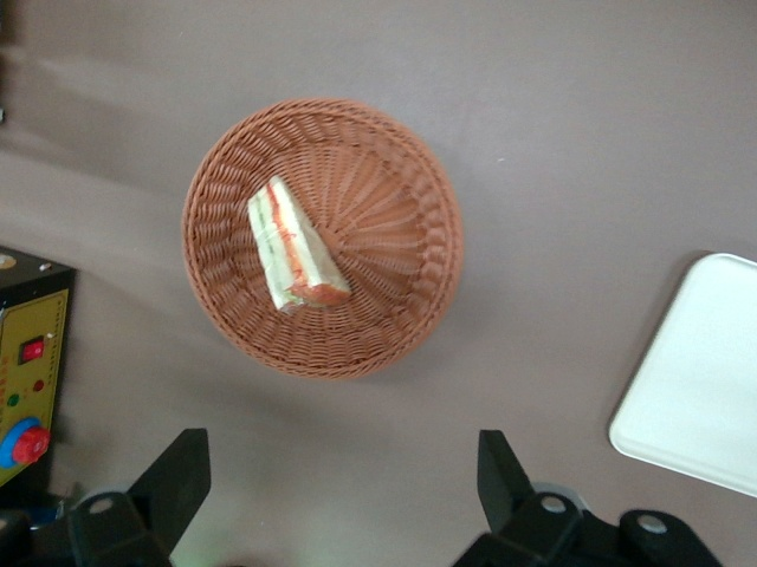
<question>Estimate depth: the sandwich at <293, 248>. Reply in plain English.</question>
<answer>Roughly 431 mm from the viewpoint.</answer>
<question>the basket at <390, 236>, width
Reply in plain English.</question>
<answer>Looks like 290 mm.</answer>
<question>In this picture, how far from the camera is the basket at <390, 236>? Reply in plain English.</question>
<answer>About 509 mm.</answer>
